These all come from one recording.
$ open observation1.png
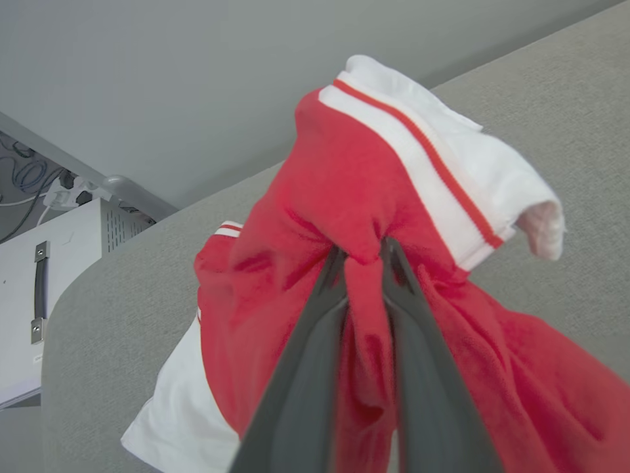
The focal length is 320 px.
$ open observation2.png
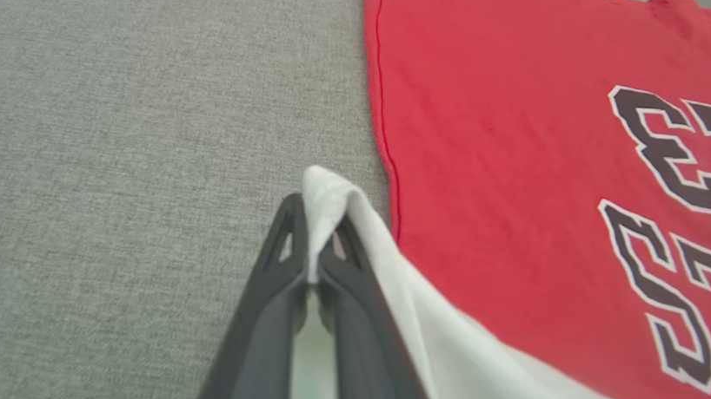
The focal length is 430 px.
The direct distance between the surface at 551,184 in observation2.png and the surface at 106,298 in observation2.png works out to 176 millimetres.
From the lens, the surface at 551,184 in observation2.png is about 190 millimetres away.
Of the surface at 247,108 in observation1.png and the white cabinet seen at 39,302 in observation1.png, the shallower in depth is the surface at 247,108 in observation1.png.
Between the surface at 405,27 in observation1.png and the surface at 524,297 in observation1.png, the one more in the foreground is the surface at 524,297 in observation1.png.
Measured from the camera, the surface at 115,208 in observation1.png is 730 millimetres away.
